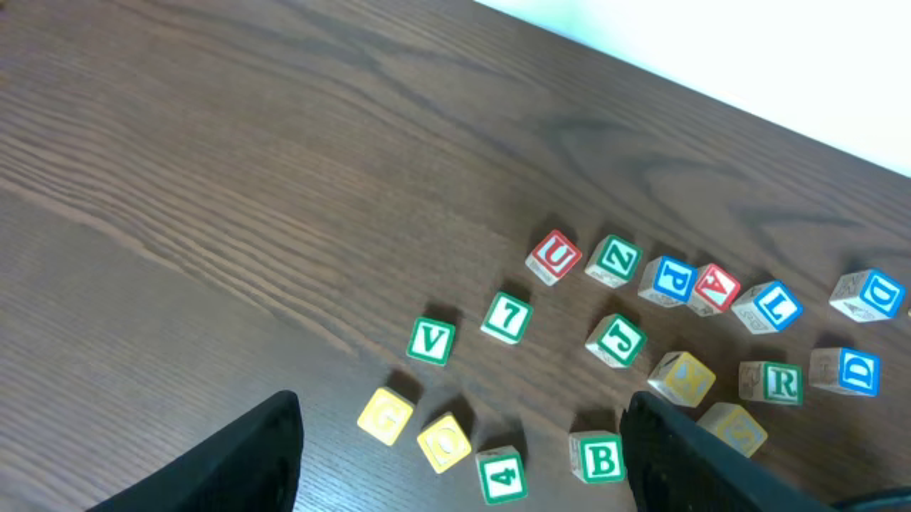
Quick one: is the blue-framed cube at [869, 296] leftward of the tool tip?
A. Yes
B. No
B.

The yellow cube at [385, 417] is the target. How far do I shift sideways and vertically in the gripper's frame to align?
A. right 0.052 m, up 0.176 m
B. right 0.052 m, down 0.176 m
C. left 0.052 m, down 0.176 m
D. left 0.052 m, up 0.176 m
C.

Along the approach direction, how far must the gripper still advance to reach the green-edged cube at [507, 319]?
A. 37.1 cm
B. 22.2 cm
B.

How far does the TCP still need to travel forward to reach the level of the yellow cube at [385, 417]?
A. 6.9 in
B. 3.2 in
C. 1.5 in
A.

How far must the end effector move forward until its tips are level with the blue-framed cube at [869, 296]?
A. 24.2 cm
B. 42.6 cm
A.

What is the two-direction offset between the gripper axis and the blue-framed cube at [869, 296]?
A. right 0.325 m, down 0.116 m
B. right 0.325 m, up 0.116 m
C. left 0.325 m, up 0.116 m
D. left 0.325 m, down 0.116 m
A.

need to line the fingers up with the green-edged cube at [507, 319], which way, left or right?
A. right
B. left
A.

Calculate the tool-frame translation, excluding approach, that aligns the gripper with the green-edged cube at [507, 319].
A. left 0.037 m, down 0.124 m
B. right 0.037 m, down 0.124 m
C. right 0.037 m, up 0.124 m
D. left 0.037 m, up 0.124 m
B.

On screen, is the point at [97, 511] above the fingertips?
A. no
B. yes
A.

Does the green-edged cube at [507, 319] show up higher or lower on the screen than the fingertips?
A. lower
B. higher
B.

